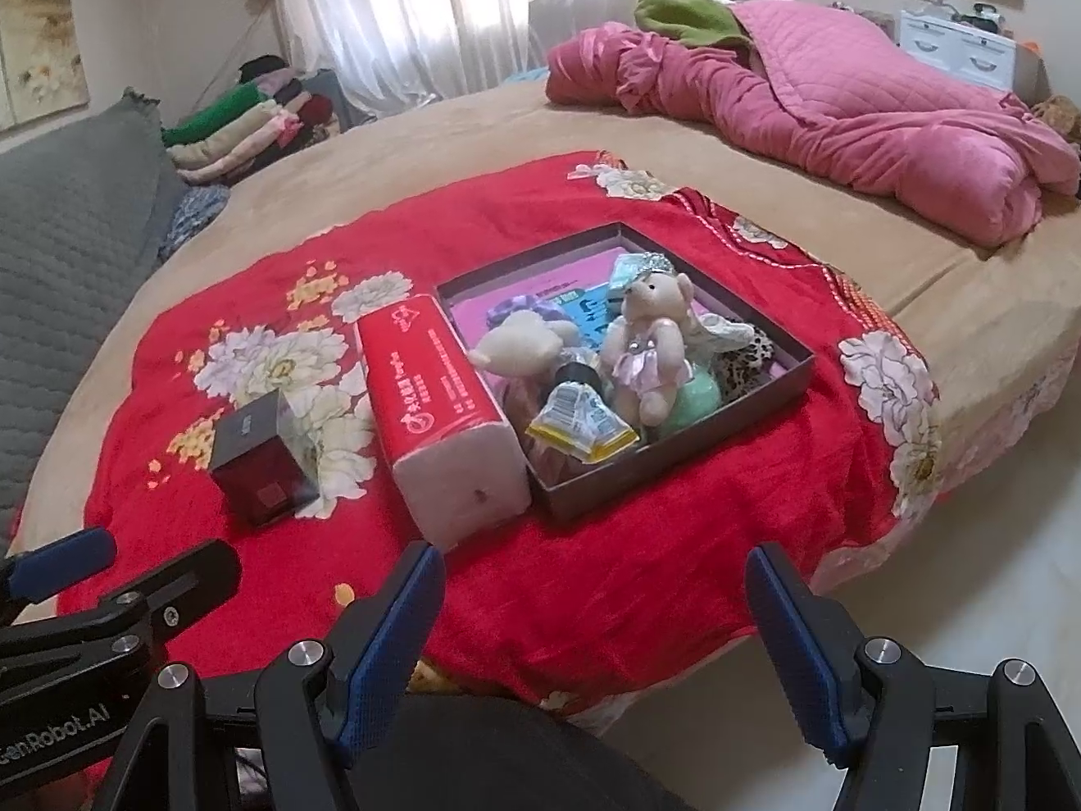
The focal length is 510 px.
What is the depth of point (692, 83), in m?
0.877
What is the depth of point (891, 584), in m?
0.706
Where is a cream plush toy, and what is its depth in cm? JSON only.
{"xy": [525, 348], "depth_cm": 32.5}
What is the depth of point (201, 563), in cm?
10.7
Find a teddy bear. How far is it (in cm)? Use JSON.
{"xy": [643, 352], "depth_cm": 32.4}
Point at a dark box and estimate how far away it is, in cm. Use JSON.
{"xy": [265, 459], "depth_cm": 33.2}
